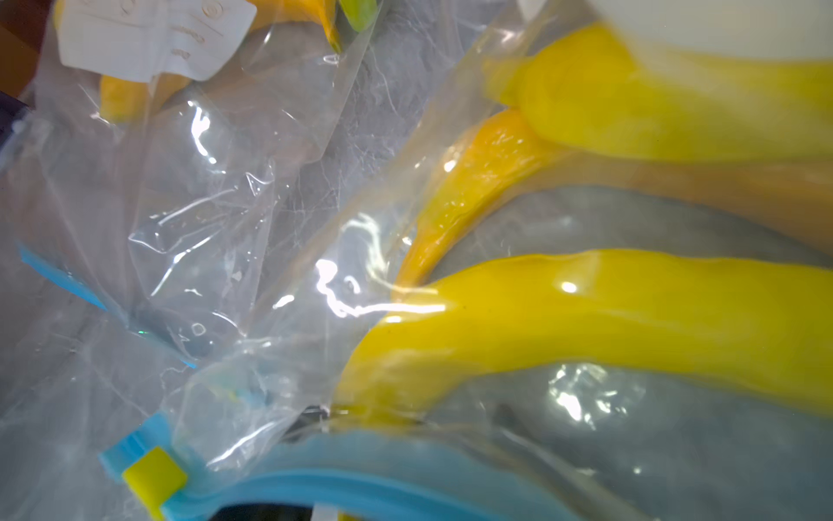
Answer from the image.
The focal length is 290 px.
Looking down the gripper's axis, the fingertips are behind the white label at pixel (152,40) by 4.6 inches.
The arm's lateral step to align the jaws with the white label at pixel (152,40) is 5.2 inches left.
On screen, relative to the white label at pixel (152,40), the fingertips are lower.
